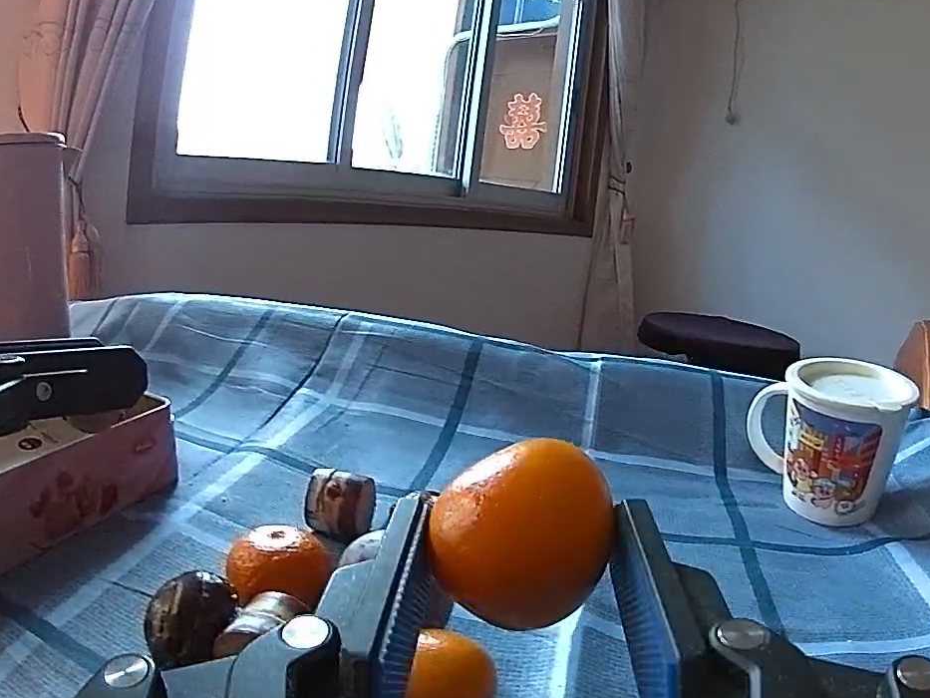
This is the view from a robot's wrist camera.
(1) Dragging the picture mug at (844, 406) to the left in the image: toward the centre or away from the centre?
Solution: toward the centre
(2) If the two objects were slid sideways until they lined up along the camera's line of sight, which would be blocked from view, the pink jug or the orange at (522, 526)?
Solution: the pink jug
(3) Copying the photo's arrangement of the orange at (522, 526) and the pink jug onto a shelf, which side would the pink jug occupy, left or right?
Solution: left
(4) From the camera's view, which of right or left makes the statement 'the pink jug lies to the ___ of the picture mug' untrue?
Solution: right
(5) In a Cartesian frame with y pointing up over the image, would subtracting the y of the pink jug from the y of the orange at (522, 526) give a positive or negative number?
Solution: negative
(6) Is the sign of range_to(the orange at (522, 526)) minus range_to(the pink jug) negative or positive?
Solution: negative
